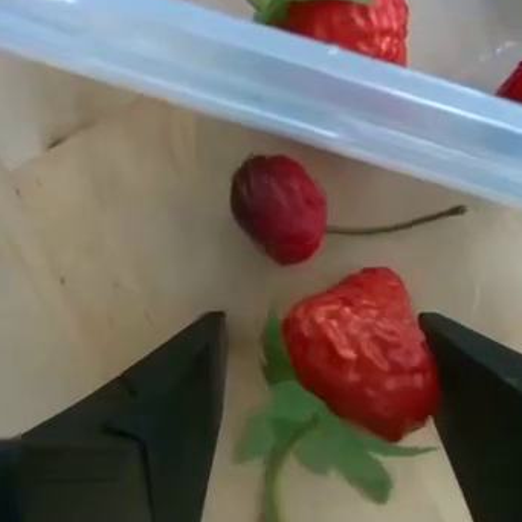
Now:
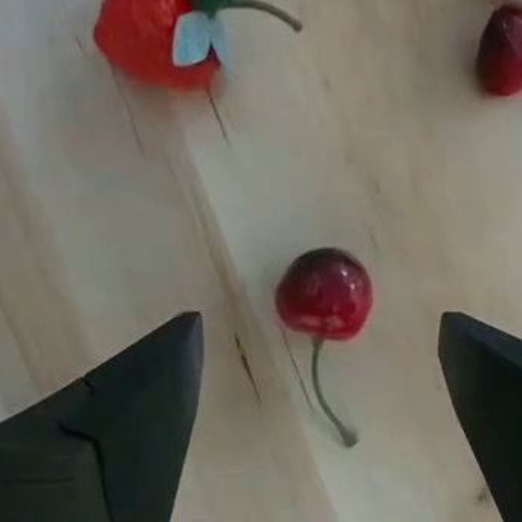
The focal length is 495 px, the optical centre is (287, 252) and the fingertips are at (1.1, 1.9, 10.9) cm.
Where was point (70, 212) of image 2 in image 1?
out of view
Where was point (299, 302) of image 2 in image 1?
out of view
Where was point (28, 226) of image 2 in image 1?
out of view
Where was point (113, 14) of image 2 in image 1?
out of view
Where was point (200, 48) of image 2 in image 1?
out of view
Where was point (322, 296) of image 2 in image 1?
out of view
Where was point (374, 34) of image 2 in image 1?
[119, 198]
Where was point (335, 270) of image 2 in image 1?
out of view
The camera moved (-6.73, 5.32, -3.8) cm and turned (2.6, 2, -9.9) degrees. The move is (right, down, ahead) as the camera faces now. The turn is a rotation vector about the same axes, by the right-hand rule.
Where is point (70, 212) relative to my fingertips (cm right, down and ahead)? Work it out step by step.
Same point in image 1: out of view, so can't triangulate
Depth ≈ 14.0 cm
Right of the camera = (x - centre x) × depth / focal length = (70 - 287) × 14.0 / 495 = -6.1 cm
Down from the camera = (y - centre y) × depth / focal length = (212 - 252) × 14.0 / 495 = -1.1 cm
Offset = (right, down, depth) - fingertips = (-6.1, -1.1, 14.0) - (1.1, 1.9, 10.9) = (-7.2, -3.0, 3.1) cm
Between the fingers? no
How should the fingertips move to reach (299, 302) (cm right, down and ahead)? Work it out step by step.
Same point in image 1: out of view, so can't triangulate
Depth ≈ 12.7 cm
Right of the camera = (x - centre x) × depth / focal length = (299 - 287) × 12.7 / 495 = 0.3 cm
Down from the camera = (y - centre y) × depth / focal length = (302 - 252) × 12.7 / 495 = 1.3 cm
Offset = (right, down, depth) - fingertips = (0.3, 1.3, 12.7) - (1.1, 1.9, 10.9) = (-0.8, -0.6, 1.8) cm
Between the fingers? no
